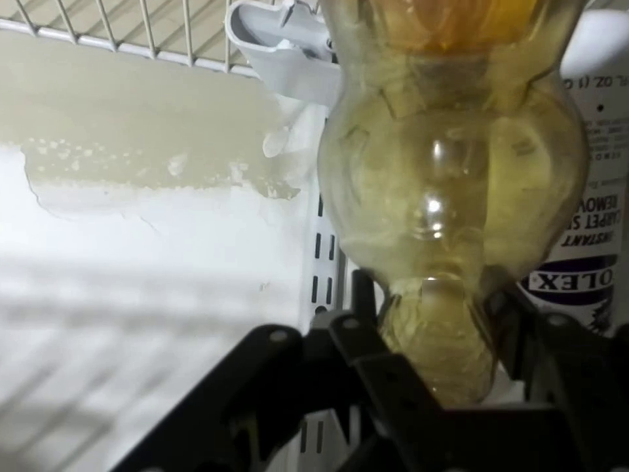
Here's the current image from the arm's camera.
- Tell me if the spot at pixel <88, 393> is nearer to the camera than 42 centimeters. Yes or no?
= Yes.
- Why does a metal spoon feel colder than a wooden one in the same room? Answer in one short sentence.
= Metal carries heat away from your hand faster than wood does.
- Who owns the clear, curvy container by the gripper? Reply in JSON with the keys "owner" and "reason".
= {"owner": null, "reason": "The photo doesn't show who owns it."}
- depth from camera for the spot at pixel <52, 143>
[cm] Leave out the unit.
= 35.0
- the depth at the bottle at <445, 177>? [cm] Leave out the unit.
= 13.0
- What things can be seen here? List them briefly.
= Wire shelf, shelf bracket, slotted metal strip, clear curvy container, white container with a dark label, black gripper, wall
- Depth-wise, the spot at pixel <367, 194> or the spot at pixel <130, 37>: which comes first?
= spot at pixel <367, 194>
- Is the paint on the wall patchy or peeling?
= Yes, it is.
